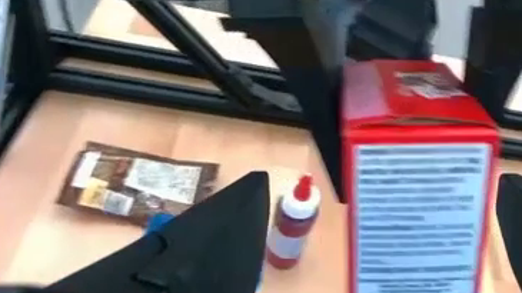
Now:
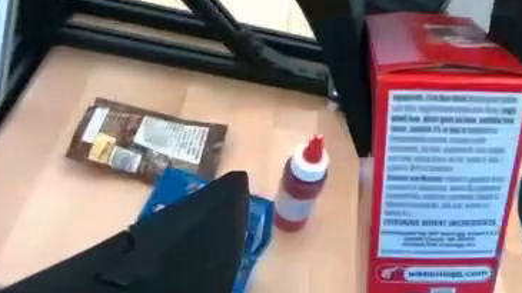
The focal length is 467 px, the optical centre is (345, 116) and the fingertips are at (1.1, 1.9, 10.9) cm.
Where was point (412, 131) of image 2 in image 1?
[382, 183]
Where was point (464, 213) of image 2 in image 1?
[437, 260]
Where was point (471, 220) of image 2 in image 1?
[445, 266]
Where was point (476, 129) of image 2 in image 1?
[444, 179]
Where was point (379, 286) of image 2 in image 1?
out of view
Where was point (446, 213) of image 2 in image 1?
[421, 260]
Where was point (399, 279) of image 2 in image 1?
out of view
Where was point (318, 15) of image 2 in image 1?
[291, 71]
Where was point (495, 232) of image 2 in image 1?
[470, 277]
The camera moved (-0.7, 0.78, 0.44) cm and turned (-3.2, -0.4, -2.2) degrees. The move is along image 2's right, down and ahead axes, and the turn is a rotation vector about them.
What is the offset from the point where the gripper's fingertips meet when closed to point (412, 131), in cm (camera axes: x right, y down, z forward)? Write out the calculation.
Same point in image 1: (382, 183)
Lens distortion: small
Corrected for the turn = (382, 183) rotated by (3.2, 0.4, 2.2) degrees = (383, 158)
Shift in x = 383 - 412 = -29 px
Pixels from centre = 383 - 345 = 38 px
Depth = (focal length * move right - pixels from centre * move ahead) / shift = (467 * (-0.7) - 38 * 0.44) / (-29) = (-326.9 - 16.72) / (-29) = -343.62 / (-29) = 11.8 cm
Right of the camera = (x - centre x) * depth / focal length = (412 - 345) * 11.8 / 467 = 1.7 cm
Down from the camera = (y - centre y) * depth / focal length = (131 - 116) * 11.8 / 467 = 0.4 cm
Offset = (right, down, depth) - fingertips = (1.7, 0.4, 11.8) - (1.1, 1.9, 10.9) = (0.6, -1.5, 0.9) cm
If I closed now, would that point be between the fingertips? maybe
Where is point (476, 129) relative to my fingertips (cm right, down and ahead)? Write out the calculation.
Same point in image 1: (444, 179)
Lens distortion: small
Corrected for the turn = (444, 179) rotated by (3.2, 0.4, 2.2) degrees = (445, 156)
Shift in x = 445 - 476 = -31 px
Pixels from centre = 445 - 345 = 100 px
Depth = (focal length * move right - pixels from centre * move ahead) / shift = (467 * (-0.7) - 100 * 0.44) / (-31) = (-326.9 - 44) / (-31) = -370.9 / (-31) = 12.0 cm
Right of the camera = (x - centre x) * depth / focal length = (476 - 345) * 12.0 / 467 = 3.4 cm
Down from the camera = (y - centre y) * depth / focal length = (129 - 116) * 12.0 / 467 = 0.3 cm
Offset = (right, down, depth) - fingertips = (3.4, 0.3, 12.0) - (1.1, 1.9, 10.9) = (2.3, -1.6, 1.1) cm
If I closed now, would that point be between the fingertips? no
